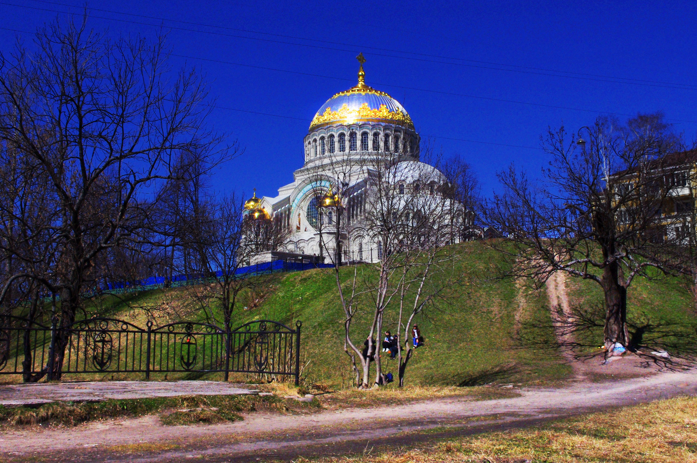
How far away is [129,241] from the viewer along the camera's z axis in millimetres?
13334

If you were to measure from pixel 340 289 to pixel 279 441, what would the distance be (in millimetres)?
9208

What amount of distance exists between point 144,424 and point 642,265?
17968mm

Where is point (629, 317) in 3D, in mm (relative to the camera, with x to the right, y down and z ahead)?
(10182, 3088, 26337)

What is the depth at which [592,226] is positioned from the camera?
2315 centimetres

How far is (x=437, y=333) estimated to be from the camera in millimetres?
26540

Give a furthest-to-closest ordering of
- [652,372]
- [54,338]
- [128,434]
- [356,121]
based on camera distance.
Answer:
[356,121] → [652,372] → [54,338] → [128,434]

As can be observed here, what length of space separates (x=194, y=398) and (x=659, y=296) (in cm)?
2297

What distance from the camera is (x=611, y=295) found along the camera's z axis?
22651 millimetres

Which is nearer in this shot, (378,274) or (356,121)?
(378,274)

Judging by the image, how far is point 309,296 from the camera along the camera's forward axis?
32.6 metres

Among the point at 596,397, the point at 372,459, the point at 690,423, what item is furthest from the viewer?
the point at 596,397

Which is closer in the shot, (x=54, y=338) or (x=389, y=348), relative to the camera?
(x=54, y=338)

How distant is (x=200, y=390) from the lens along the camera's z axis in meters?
10.4

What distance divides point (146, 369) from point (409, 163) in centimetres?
3408

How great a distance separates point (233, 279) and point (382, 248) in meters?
14.8

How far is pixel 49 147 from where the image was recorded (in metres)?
14.9

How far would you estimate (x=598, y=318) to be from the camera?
26.4 m

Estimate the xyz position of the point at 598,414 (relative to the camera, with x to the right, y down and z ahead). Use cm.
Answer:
(347, 255, 1016)

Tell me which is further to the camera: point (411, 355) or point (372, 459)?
point (411, 355)

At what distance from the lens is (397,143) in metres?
67.5

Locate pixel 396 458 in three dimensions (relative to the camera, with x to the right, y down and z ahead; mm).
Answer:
(390, 1841, 5920)

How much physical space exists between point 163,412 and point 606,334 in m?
17.4
